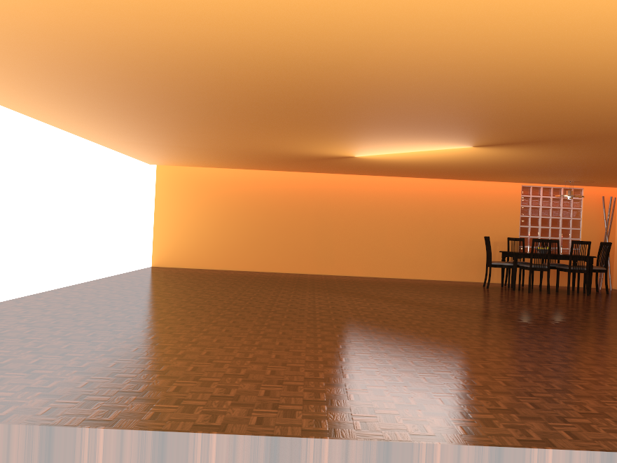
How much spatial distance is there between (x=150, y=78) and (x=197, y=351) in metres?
1.79

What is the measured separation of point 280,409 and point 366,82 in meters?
2.13

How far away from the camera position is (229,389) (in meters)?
2.96

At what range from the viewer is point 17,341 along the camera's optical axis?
12.7 ft

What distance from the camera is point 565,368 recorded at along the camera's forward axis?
12.4 ft

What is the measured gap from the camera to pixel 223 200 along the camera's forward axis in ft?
35.2

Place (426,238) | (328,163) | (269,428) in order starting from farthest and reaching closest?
(426,238) > (328,163) > (269,428)

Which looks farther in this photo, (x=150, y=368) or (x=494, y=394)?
(x=150, y=368)

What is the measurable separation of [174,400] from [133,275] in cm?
637

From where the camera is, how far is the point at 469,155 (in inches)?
281

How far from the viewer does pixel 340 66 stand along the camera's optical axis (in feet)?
11.6

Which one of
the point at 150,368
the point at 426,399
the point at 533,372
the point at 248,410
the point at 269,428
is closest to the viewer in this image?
the point at 269,428

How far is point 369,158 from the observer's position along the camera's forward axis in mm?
7916

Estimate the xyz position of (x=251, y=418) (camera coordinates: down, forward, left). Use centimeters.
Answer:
(76, 253, 23)

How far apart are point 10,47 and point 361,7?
210cm

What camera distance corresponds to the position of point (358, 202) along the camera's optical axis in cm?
1072

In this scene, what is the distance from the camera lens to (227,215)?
10735 mm

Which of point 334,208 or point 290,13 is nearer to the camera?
point 290,13

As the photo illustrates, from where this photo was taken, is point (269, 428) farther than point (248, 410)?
No

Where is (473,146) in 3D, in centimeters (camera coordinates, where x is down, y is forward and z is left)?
(-88, 641, -171)

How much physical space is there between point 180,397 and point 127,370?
594 millimetres

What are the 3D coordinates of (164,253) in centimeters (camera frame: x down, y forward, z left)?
(37, 1074, 249)

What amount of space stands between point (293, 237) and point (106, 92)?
20.9 feet
